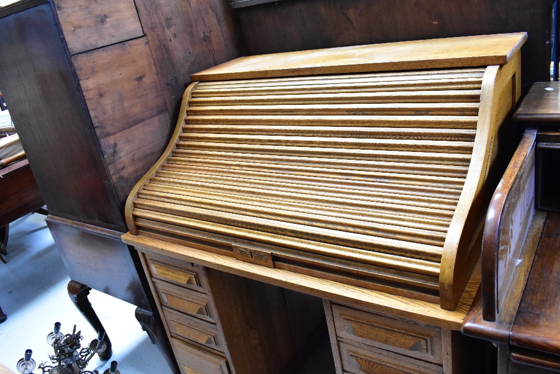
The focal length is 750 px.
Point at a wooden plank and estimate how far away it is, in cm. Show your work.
Position in the image: (321, 284)
Edges: (122, 236), (463, 315)
Size in pixels = √((463 - 122)² + (315 - 236)²) = 350 px
True size ≈ 108.2 cm
Distance = focal length × true size / size in pixels = 750 × 108.2 / 350 = 231.9 cm
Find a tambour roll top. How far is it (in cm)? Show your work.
Position in the image: (336, 162)
Edges: (132, 193), (490, 143)
Size in pixels = √((490 - 132)² + (193 - 143)²) = 361 px
True size ≈ 119.3 cm
Distance = focal length × true size / size in pixels = 750 × 119.3 / 361 = 247.9 cm
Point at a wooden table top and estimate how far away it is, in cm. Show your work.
Position in the image: (372, 58)
Edges: (193, 74), (526, 38)
Size in pixels = √((526 - 193)² + (74 - 38)²) = 335 px
True size ≈ 118.9 cm
Distance = focal length × true size / size in pixels = 750 × 118.9 / 335 = 266.2 cm
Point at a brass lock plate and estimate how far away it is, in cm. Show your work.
Position in the image: (253, 256)
Edges: (233, 250), (273, 262)
Size in pixels = √((273 - 233)² + (262 - 250)²) = 42 px
True size ≈ 13.8 cm
Distance = focal length × true size / size in pixels = 750 × 13.8 / 42 = 246.4 cm
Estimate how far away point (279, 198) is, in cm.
252.6
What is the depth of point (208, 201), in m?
2.66
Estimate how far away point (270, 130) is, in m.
2.74
